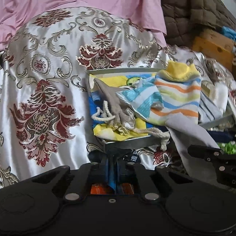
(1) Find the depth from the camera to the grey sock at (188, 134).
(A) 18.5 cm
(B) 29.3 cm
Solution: A
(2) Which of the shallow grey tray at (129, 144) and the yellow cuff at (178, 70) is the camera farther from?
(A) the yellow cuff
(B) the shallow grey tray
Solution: A
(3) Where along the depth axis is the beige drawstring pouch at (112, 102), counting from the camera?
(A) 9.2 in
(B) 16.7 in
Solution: A
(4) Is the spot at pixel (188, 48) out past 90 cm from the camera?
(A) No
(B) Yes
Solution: A
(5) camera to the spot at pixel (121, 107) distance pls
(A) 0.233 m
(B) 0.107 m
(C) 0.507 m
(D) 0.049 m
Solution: A
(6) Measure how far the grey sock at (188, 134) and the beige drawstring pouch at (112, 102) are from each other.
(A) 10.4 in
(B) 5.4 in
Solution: B
